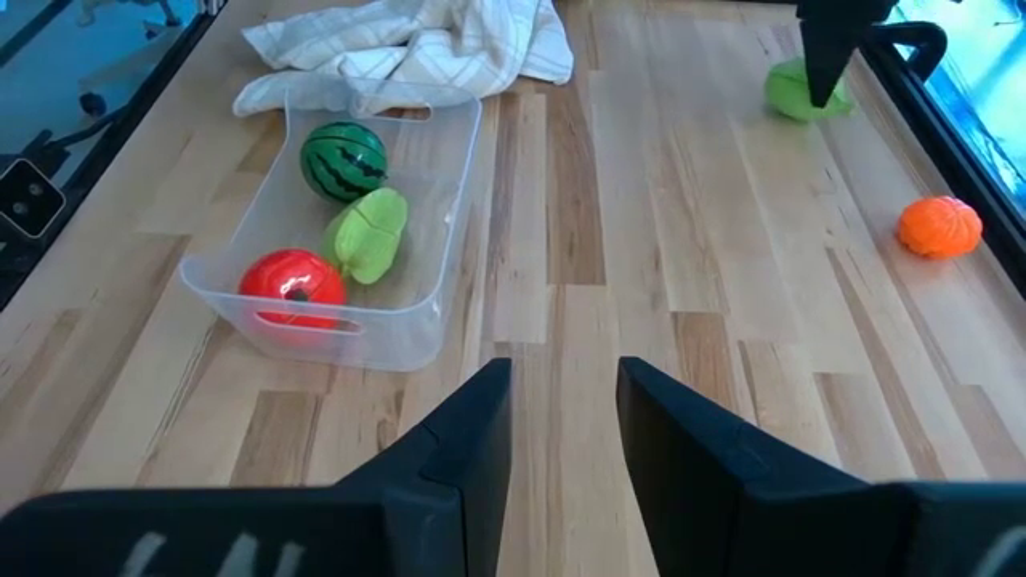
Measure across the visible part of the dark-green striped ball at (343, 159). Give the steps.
Physical size ≈ 5.9 cm
Endpoints: (305, 179), (380, 142)
Apparent size = sqrt((380 - 305)^2 + (179 - 142)^2) = 84 px
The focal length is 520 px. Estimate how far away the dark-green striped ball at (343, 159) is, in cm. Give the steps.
Distance = focal length * physical size / apparent size = 520 * 5.9 / 84 = 36.5 cm
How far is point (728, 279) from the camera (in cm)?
38.5
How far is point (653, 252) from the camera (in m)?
0.397
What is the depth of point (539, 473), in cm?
29.7
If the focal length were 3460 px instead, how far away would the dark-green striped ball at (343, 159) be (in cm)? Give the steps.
Distance = focal length * physical size / apparent size = 3460 * 5.9 / 84 = 243.0 cm
